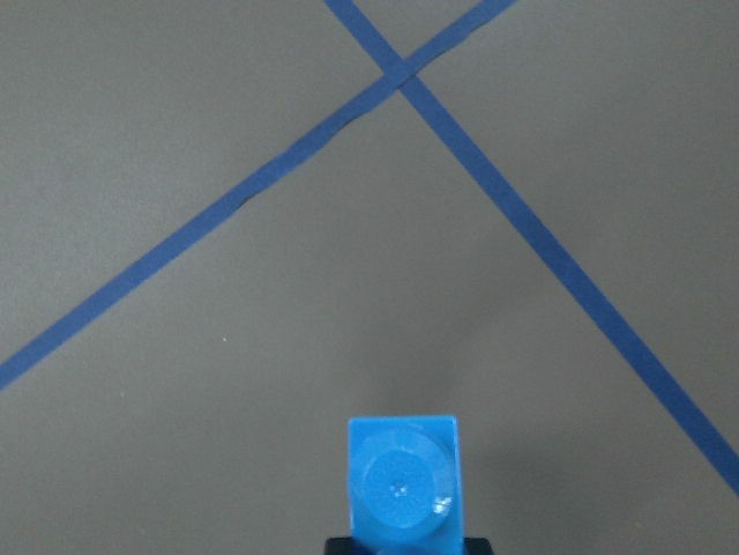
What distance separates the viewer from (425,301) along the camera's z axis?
9.02 inches

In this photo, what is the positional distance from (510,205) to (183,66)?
16.6 centimetres

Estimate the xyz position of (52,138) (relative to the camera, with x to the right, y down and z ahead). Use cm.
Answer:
(-15.2, -6.8, 25.7)

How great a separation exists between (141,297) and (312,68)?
13.0cm

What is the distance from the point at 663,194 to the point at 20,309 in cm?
29.0

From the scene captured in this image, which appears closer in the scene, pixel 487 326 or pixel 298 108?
pixel 487 326

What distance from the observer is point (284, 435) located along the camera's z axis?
0.23 metres

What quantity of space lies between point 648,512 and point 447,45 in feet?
0.70

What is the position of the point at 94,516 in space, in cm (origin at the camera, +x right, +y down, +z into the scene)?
(-11.9, 10.2, 23.1)

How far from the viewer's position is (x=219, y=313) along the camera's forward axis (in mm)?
237

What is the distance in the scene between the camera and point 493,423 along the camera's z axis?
0.22 meters

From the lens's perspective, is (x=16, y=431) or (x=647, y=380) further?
(x=16, y=431)

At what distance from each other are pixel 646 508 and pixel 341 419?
12.6 centimetres

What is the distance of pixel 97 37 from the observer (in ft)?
0.86

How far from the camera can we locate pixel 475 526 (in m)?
0.22

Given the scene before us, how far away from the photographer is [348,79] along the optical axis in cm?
24.6

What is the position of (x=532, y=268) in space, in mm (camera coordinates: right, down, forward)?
(69, -5, 227)

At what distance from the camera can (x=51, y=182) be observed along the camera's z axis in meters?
0.25

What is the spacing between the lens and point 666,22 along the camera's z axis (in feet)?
0.78

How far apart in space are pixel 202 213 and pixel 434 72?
0.403ft

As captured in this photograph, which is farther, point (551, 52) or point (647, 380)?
point (551, 52)
